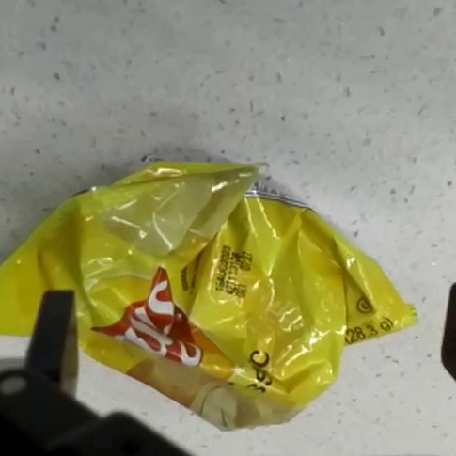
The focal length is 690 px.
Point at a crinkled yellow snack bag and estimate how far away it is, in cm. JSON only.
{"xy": [228, 292], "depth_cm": 25.6}
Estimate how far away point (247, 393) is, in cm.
27.0
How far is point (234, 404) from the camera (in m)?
0.280
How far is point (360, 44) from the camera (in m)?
0.226
